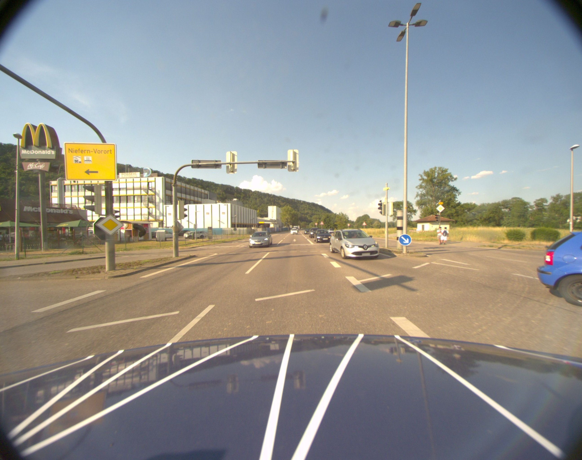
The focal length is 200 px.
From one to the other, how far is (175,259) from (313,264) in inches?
316

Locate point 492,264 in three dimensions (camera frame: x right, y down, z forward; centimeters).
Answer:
(914, 145, 933)

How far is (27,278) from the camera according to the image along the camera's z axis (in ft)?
25.6

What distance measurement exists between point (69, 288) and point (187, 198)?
75.6 metres

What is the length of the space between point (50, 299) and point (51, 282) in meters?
2.56

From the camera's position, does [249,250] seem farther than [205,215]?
No

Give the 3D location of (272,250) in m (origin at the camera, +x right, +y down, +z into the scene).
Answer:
(-1.58, 1.45, 16.25)

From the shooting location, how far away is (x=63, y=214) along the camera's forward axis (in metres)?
30.8

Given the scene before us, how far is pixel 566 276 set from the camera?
3.73 meters

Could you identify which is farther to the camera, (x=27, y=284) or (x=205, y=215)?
(x=205, y=215)

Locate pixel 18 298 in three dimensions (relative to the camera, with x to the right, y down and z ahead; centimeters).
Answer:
(-748, 182, 560)

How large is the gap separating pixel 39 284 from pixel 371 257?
520 inches

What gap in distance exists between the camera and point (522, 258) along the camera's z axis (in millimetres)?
4244

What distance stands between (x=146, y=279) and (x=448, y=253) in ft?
55.0

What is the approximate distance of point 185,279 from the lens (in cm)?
722

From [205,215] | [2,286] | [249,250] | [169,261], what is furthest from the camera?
[205,215]

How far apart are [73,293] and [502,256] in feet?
66.2

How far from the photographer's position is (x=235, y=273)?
800 cm

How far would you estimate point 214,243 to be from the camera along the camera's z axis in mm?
23758

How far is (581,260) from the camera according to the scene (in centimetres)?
420

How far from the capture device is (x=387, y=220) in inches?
520

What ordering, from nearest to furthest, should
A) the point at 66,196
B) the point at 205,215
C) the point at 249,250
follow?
the point at 249,250
the point at 205,215
the point at 66,196

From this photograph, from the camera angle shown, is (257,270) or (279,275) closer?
(279,275)
